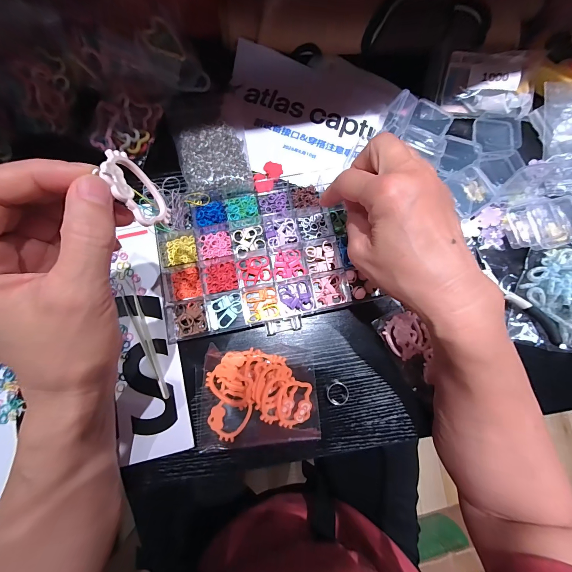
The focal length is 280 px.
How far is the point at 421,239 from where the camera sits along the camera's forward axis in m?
0.179

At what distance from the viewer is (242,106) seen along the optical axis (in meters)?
0.321

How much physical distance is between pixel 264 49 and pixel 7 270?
1.101ft

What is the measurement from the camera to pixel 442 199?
188mm

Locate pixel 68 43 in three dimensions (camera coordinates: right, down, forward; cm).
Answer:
(-21.6, -24.0, 27.8)

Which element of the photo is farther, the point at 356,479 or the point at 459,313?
the point at 356,479

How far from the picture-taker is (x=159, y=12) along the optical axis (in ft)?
0.933

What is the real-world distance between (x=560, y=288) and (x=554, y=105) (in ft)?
0.647

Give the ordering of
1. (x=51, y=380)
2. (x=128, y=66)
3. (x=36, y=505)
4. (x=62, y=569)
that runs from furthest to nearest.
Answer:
(x=128, y=66) → (x=62, y=569) → (x=36, y=505) → (x=51, y=380)

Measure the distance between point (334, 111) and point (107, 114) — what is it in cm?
24.2

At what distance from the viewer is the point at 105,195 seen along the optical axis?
0.141 metres

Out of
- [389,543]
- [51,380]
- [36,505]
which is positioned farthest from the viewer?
[389,543]

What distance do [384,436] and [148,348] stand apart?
0.237m

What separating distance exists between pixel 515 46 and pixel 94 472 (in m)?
0.563

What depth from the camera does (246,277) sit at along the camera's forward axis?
282 millimetres

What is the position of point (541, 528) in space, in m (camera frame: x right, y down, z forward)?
(0.191, 0.181, 0.210)

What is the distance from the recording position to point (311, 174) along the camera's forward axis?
12.10 inches

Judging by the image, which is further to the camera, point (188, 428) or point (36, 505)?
point (188, 428)

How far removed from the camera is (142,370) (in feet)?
0.868

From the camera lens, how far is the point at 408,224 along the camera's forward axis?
0.177 metres

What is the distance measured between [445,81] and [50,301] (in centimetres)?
42.3

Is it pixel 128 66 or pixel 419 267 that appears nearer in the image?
pixel 419 267

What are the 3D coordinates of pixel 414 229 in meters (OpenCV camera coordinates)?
(0.082, -0.036, 0.178)
